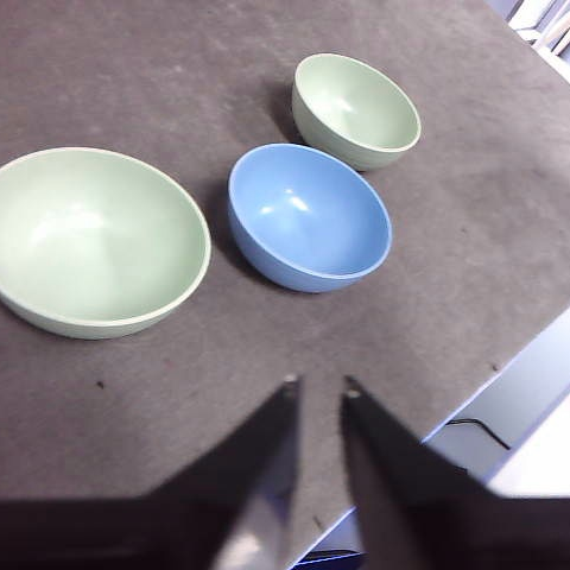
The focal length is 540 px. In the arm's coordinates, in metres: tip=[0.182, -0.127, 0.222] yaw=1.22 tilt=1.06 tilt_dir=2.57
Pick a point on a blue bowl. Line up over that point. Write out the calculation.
Blue bowl: at (309, 217)
Where the gripper would land: (176, 569)
Gap right in the image ~ 0.069 m
Gap up in the image ~ 0.282 m
Image right, in the arm's axes = (cos(yaw), sin(yaw)) = (cos(1.22), sin(1.22)) = (0.344, 0.939)
Image up, in the arm's axes = (-sin(yaw), cos(yaw)) = (-0.939, 0.344)
Move = gap right * image right + gap up * image up = 0.069 * (0.344, 0.939) + 0.282 * (-0.939, 0.344) = (-0.241, 0.162) m
Goal = tip + move = (0.182, -0.127) + (-0.241, 0.162) = (-0.059, 0.035) m
Distance to move = sqrt((-0.241)**2 + 0.162**2) = 0.290 m
Lined up before the move (within 0.02 m)? 0.290 >= 0.02, so no
